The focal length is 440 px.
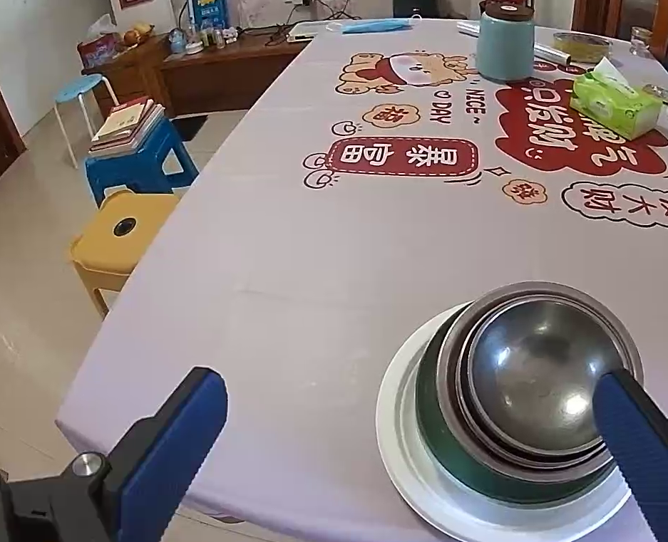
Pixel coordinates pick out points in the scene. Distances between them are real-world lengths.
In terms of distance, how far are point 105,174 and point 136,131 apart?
0.192 m

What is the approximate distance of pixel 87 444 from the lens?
1.104ft

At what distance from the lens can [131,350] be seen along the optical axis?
400mm

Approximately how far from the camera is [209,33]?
2.186 metres

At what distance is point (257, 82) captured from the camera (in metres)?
2.188

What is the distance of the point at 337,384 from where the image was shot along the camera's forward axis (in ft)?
1.140

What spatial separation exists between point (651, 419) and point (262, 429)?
301 mm

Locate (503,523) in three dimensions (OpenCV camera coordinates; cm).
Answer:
(10.8, 17.6, 24.8)

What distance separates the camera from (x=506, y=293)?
0.268 m

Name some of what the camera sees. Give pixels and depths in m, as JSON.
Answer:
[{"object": "white plate", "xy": [408, 450], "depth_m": 0.300}, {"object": "table", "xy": [337, 251], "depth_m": 0.449}, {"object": "teal canister", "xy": [505, 44], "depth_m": 0.646}, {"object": "green tissue pack", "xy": [615, 108], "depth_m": 0.526}]

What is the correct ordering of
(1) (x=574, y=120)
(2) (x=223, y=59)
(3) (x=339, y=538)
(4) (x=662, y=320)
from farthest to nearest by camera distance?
(2) (x=223, y=59) → (1) (x=574, y=120) → (4) (x=662, y=320) → (3) (x=339, y=538)

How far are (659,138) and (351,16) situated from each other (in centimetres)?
207.3

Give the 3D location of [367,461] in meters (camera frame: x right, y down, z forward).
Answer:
(0.021, 0.140, 0.300)

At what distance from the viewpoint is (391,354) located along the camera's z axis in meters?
0.359

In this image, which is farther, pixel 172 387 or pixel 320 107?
pixel 320 107

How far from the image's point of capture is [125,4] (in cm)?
224.0

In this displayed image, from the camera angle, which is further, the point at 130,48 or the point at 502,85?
the point at 130,48

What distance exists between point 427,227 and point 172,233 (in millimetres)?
303
